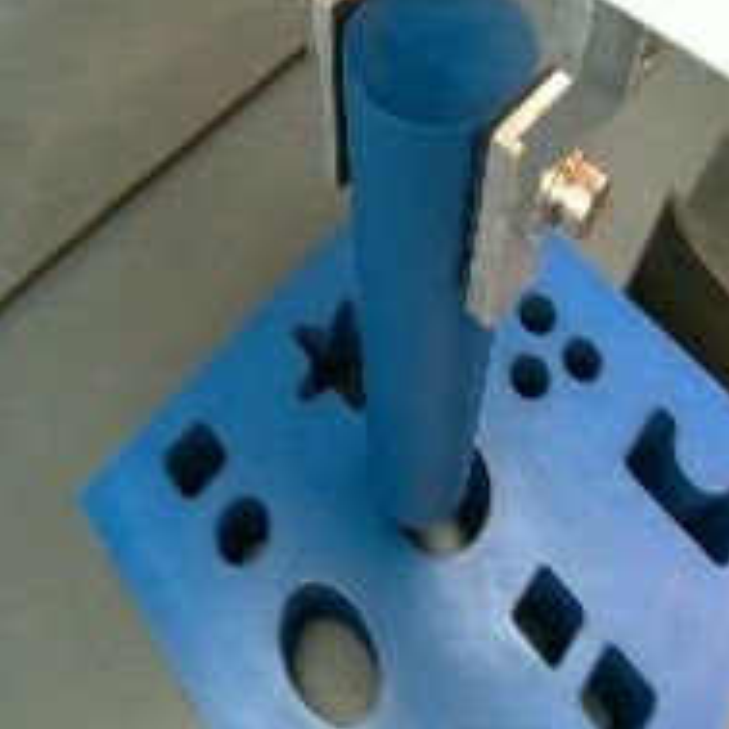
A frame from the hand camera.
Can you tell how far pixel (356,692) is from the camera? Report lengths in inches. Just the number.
10.6
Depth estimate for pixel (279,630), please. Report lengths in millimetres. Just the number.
236
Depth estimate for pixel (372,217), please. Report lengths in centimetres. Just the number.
13.1
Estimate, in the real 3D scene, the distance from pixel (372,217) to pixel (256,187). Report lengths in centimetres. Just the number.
27.2
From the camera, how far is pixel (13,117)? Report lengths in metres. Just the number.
0.341
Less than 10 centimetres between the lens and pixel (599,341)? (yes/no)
no
